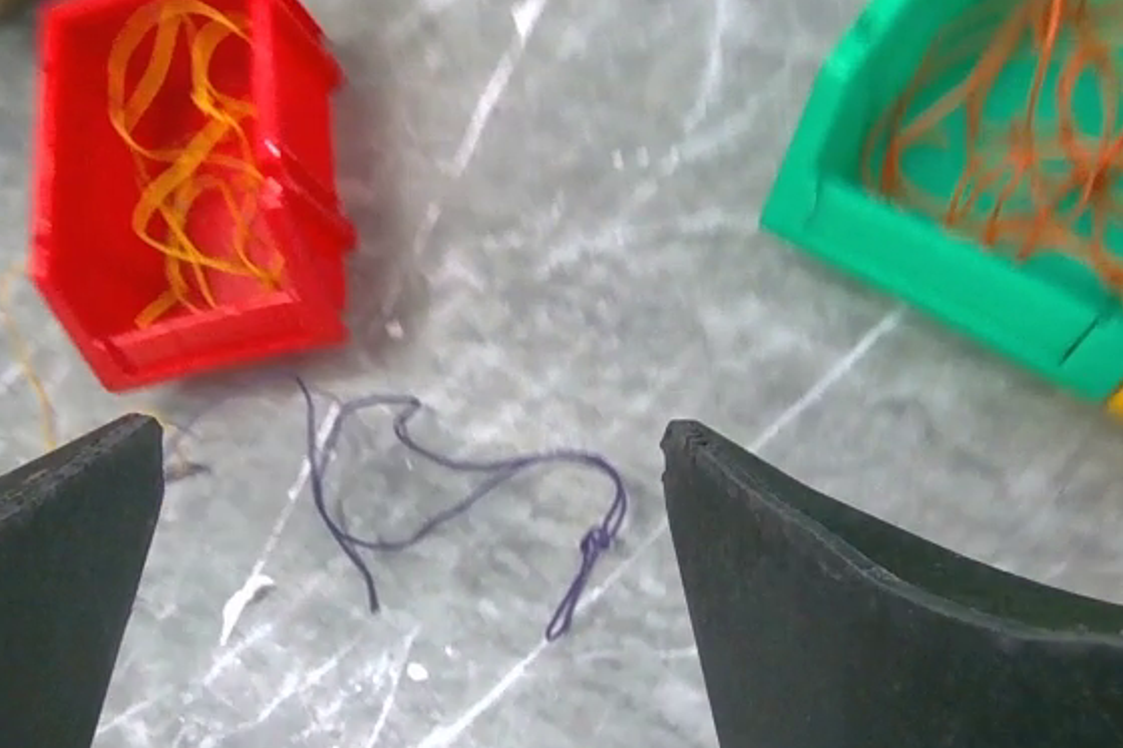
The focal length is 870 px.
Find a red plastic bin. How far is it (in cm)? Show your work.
Location: (97, 269)
Edge pixels: (37, 170), (331, 148)
Apparent size = √((331 - 37)² + (170 - 148)²) = 295 px
Physical size ≈ 12.9 cm
Depth = focal length · physical size / apparent size = 870 · 12.9 / 295 = 38.0 cm
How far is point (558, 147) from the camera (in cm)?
38.8
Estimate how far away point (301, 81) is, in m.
0.397
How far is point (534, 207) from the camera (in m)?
0.384
